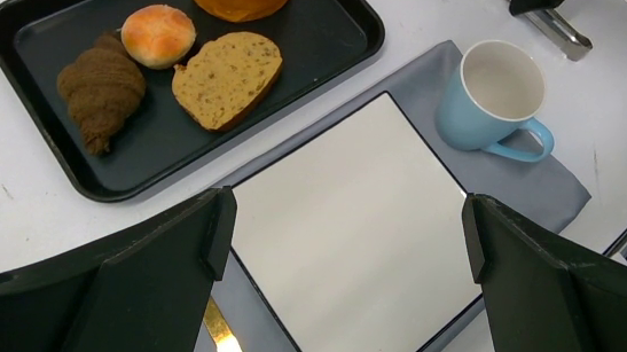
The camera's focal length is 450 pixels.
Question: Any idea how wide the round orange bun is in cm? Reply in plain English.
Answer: Looks like 6.6 cm.

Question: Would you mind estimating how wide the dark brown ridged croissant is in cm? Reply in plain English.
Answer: I'd estimate 7.3 cm.

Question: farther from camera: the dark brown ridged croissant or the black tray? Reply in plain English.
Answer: The black tray is the farther one.

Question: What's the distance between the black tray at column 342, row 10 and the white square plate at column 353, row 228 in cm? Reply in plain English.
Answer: 25.4 cm

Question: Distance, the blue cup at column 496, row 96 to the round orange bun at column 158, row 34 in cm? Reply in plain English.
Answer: They're about 33.3 cm apart.

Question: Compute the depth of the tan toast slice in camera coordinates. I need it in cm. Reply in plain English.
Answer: It's 43.7 cm away.

